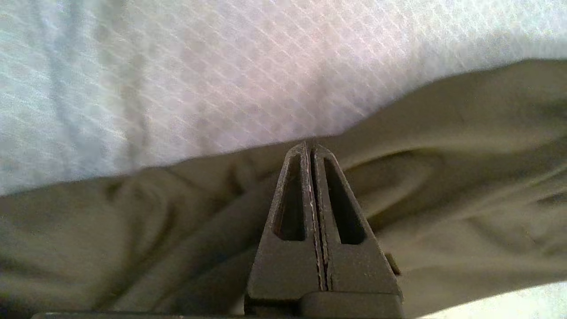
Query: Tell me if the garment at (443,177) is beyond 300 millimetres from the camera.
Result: No.
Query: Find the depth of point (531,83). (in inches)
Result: 8 inches.
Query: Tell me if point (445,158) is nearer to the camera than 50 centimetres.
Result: Yes.
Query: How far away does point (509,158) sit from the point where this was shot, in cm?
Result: 21 centimetres.
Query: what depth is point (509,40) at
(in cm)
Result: 20 centimetres.
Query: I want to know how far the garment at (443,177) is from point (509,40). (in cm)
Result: 11 centimetres.
